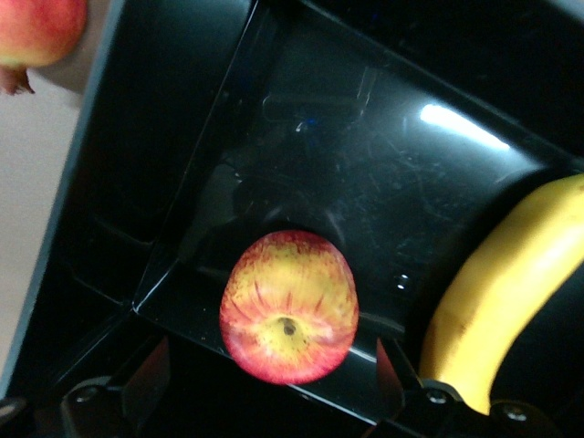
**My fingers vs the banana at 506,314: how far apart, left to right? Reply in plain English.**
For the fingers to line up with the banana at 506,314, the hand should shift 12 centimetres to the right.

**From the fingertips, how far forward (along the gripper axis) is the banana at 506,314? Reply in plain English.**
Looking down the gripper's axis, the fingertips are behind the banana at 506,314 by 2 centimetres.

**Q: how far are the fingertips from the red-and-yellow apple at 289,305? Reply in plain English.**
From the fingertips, the distance to the red-and-yellow apple at 289,305 comes to 3 centimetres.

